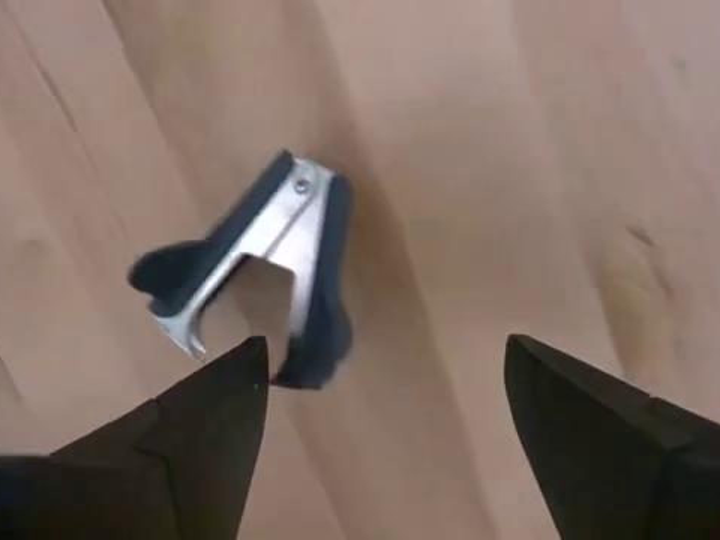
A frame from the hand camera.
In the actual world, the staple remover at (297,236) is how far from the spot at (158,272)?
~3.6 cm
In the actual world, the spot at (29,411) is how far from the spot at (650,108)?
~21.0 cm
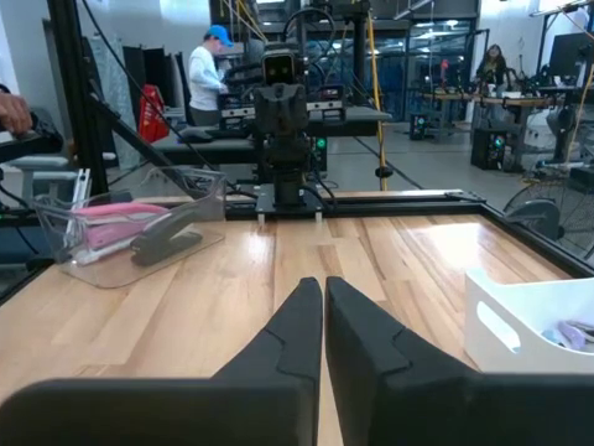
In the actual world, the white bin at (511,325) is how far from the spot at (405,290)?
~20.2 cm
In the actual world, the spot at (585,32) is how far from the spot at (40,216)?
~509.8 cm
